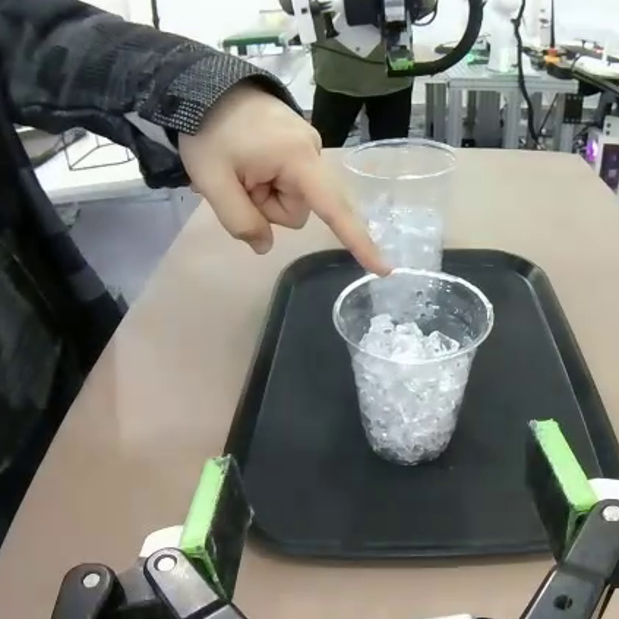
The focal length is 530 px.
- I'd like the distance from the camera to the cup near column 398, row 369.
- Around 281 millimetres.
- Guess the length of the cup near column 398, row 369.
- Around 119 millimetres.
